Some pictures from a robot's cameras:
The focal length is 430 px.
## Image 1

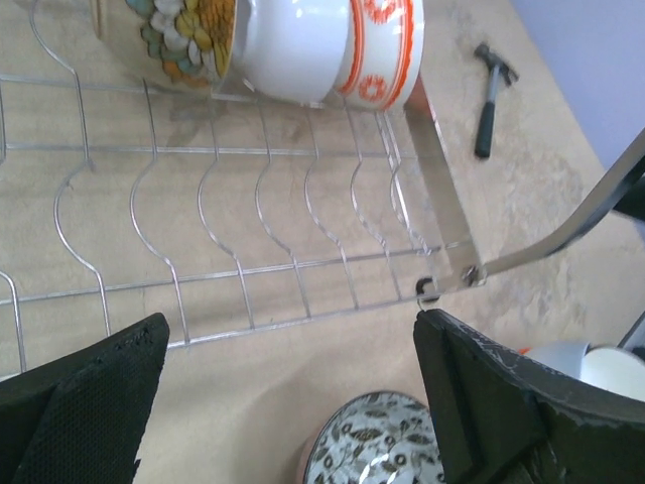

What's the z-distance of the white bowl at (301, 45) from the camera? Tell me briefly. Maybe 25.5 cm.
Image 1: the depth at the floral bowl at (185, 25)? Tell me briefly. Roughly 21.5 cm from the viewpoint.
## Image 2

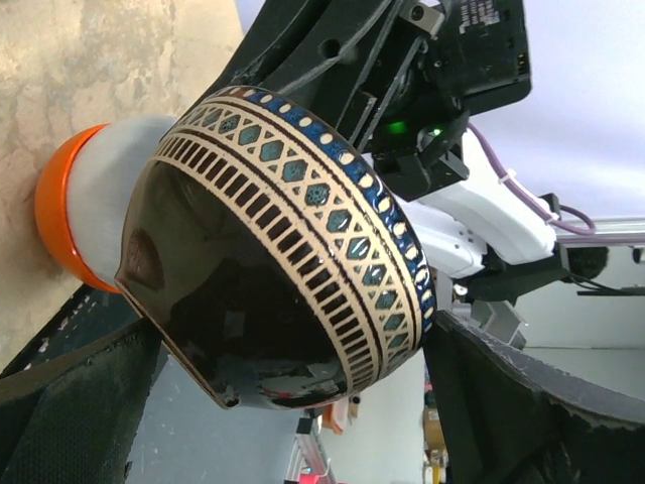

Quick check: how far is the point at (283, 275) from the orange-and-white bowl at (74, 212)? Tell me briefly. approx 19.0 cm
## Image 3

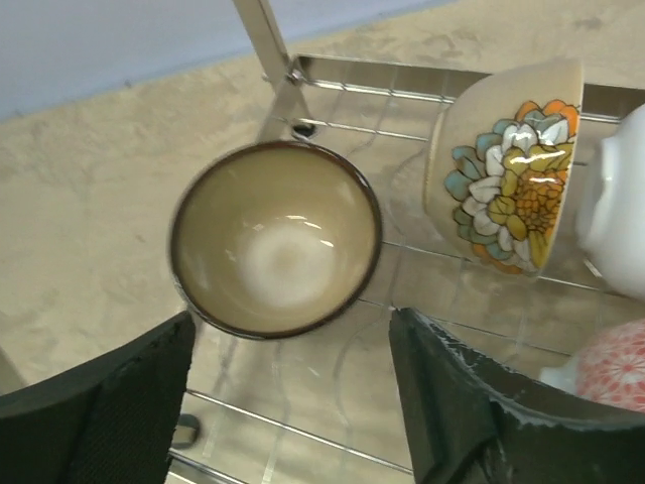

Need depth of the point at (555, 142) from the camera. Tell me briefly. I'd say 17.4 cm.
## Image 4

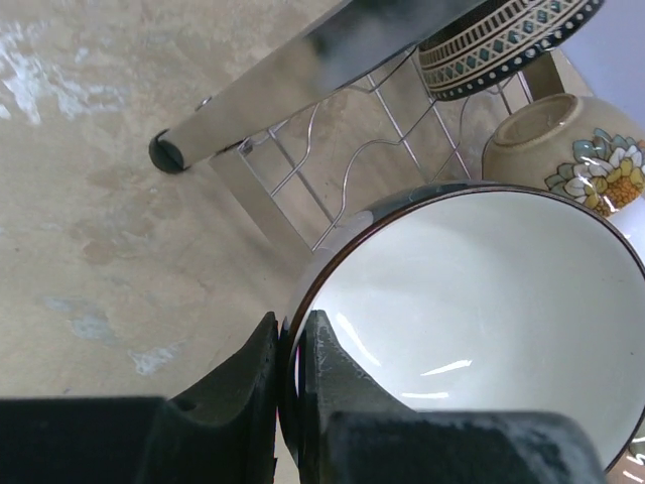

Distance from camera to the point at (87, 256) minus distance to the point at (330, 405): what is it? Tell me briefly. The point at (87, 256) is farther by 13.5 cm.
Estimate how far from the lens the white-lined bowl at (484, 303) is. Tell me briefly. 15.8 cm or so.
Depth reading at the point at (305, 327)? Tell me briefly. Around 11.9 cm.
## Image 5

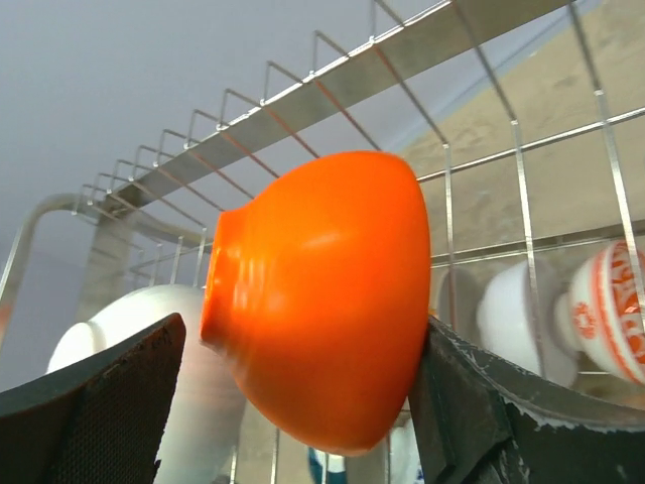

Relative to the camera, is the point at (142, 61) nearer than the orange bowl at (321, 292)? no
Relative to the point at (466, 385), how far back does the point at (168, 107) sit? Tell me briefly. It's 44.8 cm farther away.
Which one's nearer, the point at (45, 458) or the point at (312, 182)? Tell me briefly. I'd say the point at (45, 458).
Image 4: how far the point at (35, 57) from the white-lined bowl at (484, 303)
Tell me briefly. The distance is about 22.4 cm.
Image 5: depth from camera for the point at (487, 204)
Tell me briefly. I'd estimate 52.9 cm.
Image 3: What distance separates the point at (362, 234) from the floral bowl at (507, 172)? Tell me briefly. It comes to 8.0 cm.
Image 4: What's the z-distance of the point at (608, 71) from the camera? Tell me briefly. It's roughly 58.5 cm from the lens.
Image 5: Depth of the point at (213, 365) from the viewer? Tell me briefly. Maybe 21.3 cm.
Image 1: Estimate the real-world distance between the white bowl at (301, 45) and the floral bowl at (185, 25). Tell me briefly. They're about 6.9 cm apart.
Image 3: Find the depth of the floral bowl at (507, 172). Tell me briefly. 18.3 cm.
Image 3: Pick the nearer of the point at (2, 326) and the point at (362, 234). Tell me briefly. The point at (362, 234) sits closer.
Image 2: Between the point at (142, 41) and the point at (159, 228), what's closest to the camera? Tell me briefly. The point at (159, 228) is nearer.
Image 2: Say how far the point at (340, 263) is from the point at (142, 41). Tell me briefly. I get 39.0 cm.
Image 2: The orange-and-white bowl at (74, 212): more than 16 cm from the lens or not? yes
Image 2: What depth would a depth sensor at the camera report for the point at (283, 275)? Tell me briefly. About 9.9 cm.
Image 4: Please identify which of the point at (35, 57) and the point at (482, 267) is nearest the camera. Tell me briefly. That's the point at (482, 267).
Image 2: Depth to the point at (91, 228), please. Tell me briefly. Its depth is about 23.5 cm.
